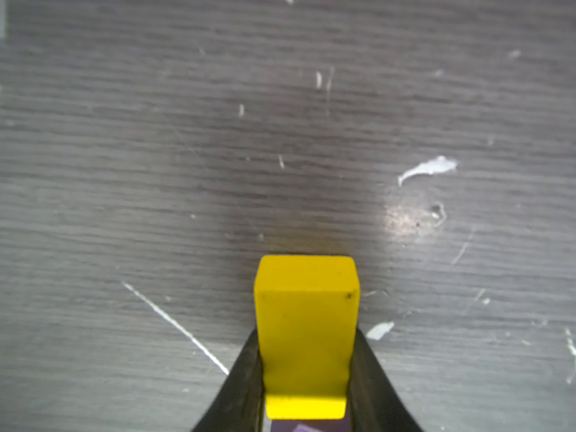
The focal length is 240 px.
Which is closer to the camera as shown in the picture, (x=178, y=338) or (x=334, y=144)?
(x=334, y=144)

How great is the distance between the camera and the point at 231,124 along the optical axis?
0.213ft

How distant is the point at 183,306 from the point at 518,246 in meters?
0.117

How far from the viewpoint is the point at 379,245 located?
0.077m

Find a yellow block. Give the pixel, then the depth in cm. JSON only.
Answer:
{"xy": [305, 329], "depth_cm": 7.3}

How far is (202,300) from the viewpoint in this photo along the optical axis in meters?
0.092

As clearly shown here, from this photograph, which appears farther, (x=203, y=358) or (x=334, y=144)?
(x=203, y=358)

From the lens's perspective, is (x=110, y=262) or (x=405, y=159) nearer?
(x=405, y=159)

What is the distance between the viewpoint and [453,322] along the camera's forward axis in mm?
88

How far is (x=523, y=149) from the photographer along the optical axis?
61mm

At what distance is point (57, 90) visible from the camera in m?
0.065

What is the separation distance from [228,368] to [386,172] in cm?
9.9

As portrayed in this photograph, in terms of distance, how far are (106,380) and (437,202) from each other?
15.6cm

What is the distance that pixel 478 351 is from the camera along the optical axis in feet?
0.305

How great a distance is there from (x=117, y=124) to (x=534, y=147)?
113 millimetres

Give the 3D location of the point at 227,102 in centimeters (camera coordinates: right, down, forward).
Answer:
(-1.6, -2.8, 6.3)

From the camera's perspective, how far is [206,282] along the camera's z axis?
89mm

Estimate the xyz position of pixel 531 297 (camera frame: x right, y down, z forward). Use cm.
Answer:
(8.6, 2.7, 8.1)
